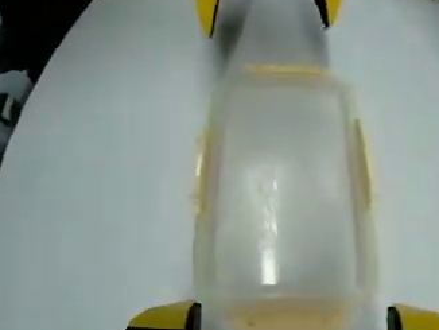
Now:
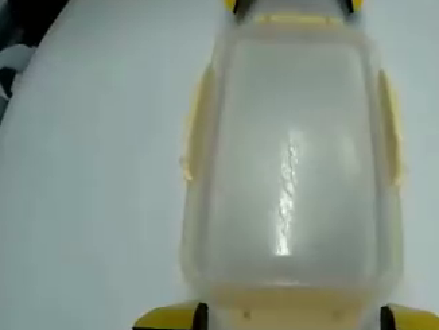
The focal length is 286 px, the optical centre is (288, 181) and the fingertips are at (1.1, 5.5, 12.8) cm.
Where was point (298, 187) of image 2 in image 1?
[284, 214]
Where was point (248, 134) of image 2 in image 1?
[241, 169]
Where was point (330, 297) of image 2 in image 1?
[318, 304]
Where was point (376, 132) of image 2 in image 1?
[352, 168]
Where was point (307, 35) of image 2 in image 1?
[291, 83]
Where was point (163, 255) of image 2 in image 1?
[166, 268]
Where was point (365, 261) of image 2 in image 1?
[346, 274]
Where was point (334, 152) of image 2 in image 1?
[316, 183]
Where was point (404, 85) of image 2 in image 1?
[379, 114]
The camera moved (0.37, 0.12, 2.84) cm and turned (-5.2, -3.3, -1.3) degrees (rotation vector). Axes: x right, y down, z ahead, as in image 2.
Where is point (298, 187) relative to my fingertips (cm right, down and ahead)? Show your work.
In image 1: (284, 214)
Lens distortion: small
With the camera's turn undone = (284, 214) rotated by (5.2, 3.3, 1.3) degrees = (300, 188)
Parallax in x = 300 − 298 = 2 px, too small to triangulate
Estimated depth ≈ 15.0 cm
Right of the camera = (x − centre x) × depth ÷ focal length = (298 − 288) × 15.0 ÷ 286 = 0.5 cm
Down from the camera = (y − centre y) × depth ÷ focal length = (187 − 181) × 15.0 ÷ 286 = 0.3 cm
From the fingertips = (right, down, depth) − fingertips = (0.5, 0.3, 15.0) − (1.1, 5.5, 12.8) = (-0.6, -5.2, 2.2) cm
If I closed now, would that point be between the fingertips? no
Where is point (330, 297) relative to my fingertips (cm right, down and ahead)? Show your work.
In image 1: (318, 304)
Lens distortion: too large to triangulate
Estimated depth ≈ 13.2 cm
Right of the camera ≈ 2.1 cm
Down from the camera ≈ 5.7 cm
From the fingertips = (right, down, depth) − fingertips = (2.1, 5.7, 13.2) − (1.1, 5.5, 12.8) = (1.0, 0.2, 0.4) cm
If I closed now, would that point be between the fingertips? yes
